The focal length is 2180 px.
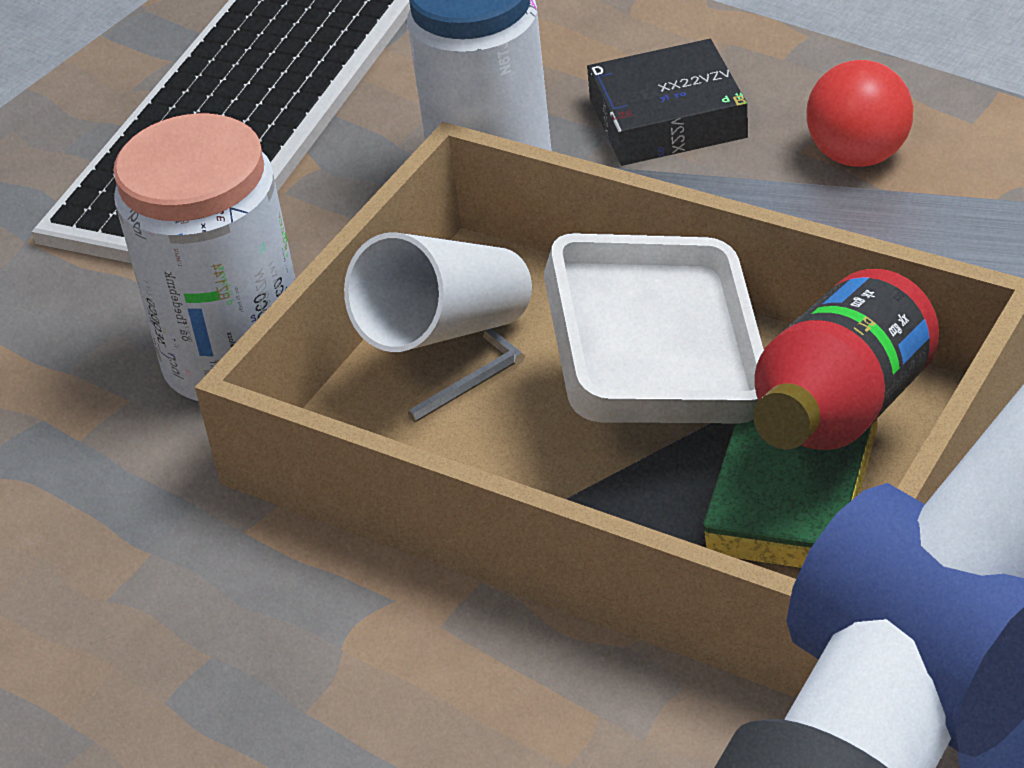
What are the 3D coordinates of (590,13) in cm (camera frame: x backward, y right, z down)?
(-154.1, 5.6, -26.2)

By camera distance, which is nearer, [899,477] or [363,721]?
[363,721]

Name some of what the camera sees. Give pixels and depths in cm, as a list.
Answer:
- bottle (844, 361): 108.2 cm
- box (667, 101): 140.7 cm

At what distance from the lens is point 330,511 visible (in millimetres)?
1188

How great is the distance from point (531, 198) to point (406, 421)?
16.9 cm

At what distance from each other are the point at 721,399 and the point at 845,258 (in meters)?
0.129

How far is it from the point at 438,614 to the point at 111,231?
1.274ft

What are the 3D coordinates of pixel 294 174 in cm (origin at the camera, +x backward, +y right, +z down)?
(-143.5, -14.3, -13.8)

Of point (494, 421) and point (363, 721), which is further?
point (494, 421)

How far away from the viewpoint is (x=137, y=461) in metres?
1.249

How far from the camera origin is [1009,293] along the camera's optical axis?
117.6cm

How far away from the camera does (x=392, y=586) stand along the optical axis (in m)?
1.160

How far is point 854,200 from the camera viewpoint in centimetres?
136.0

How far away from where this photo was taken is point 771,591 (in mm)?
1035

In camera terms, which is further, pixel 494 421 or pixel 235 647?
pixel 494 421

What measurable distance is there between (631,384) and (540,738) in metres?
0.205

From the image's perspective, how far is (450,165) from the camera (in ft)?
4.384

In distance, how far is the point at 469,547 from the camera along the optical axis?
3.746 feet
